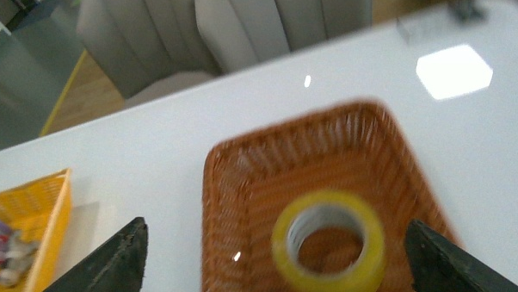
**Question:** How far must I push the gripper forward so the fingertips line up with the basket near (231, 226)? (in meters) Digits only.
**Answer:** 0.247

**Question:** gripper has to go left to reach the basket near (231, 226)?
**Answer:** yes

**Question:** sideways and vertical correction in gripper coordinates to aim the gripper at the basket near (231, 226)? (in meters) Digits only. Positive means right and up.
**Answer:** -0.030, -0.224

